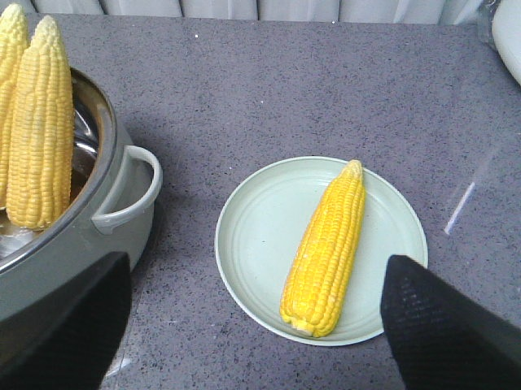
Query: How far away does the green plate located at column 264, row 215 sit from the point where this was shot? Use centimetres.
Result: 41.6 cm
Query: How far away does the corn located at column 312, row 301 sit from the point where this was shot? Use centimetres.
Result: 32.4 cm
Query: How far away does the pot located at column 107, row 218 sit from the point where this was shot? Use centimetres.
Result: 28.7 cm
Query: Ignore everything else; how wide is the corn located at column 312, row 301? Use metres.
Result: 0.046 m
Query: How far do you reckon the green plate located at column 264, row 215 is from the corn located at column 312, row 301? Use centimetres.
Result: 11.6 cm
